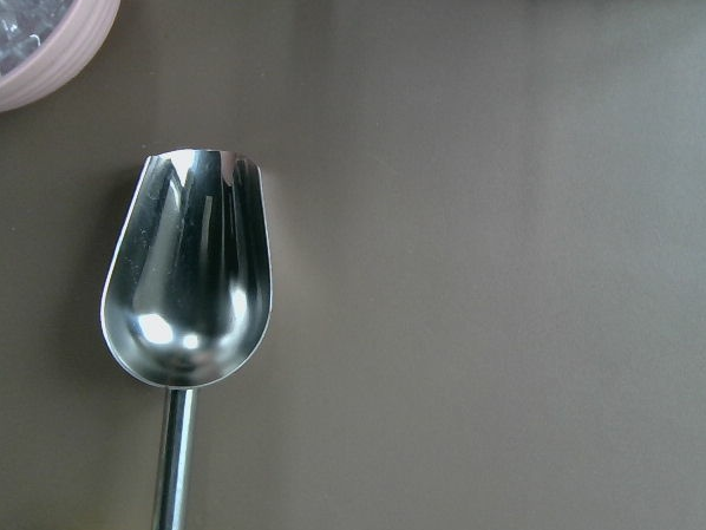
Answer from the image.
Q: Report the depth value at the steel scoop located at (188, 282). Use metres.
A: 0.34
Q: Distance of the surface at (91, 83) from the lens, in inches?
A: 14
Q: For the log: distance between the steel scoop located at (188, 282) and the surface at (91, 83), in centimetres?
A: 15
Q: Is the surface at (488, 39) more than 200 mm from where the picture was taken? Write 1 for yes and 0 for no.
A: 1
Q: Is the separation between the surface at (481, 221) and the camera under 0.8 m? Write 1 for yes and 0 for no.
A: 1
